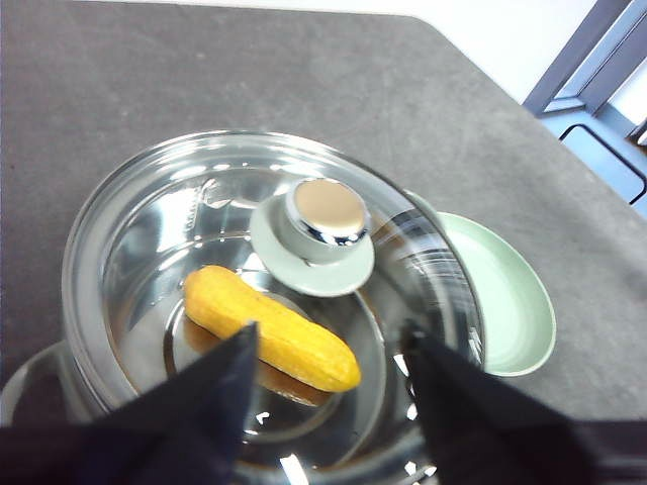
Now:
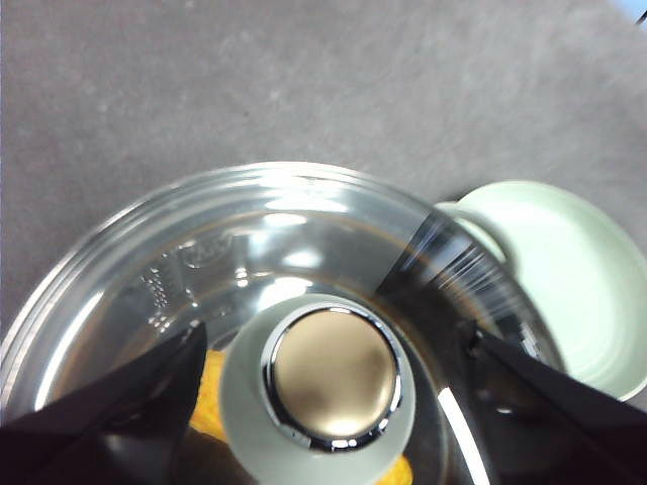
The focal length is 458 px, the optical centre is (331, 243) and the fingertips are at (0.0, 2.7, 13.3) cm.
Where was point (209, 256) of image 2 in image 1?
[223, 200]
